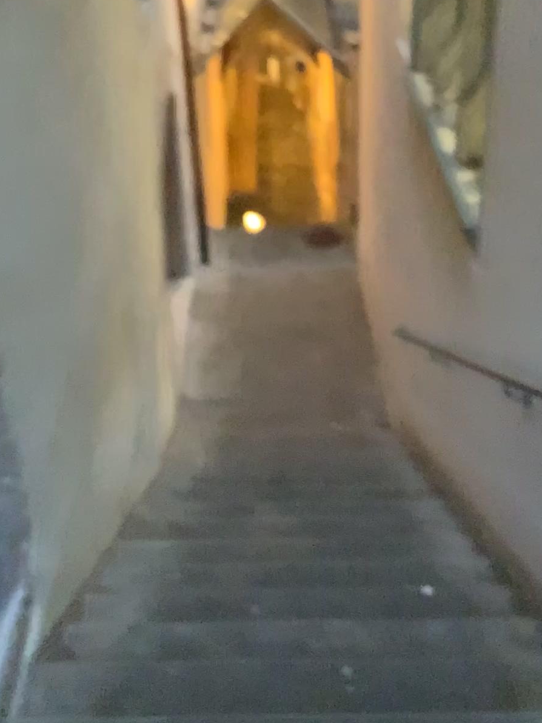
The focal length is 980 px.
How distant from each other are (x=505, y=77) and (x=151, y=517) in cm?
273

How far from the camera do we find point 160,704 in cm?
273

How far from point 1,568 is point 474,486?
96.9 inches

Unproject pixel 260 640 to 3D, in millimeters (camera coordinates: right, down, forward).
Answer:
(-34, 894, 3176)

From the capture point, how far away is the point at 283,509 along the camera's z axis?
500 cm

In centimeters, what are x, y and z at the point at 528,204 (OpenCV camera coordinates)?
(86, -52, 330)

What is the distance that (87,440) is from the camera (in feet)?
12.5

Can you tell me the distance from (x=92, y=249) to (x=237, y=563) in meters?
1.42

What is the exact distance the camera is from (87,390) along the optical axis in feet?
12.4

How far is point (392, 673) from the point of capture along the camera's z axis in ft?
9.55

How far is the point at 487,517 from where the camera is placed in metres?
4.22

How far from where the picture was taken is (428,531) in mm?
4452

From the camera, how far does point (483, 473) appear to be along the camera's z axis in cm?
434

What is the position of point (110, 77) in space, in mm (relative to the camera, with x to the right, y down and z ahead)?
(-730, -1296, 4402)

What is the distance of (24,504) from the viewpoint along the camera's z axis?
284cm
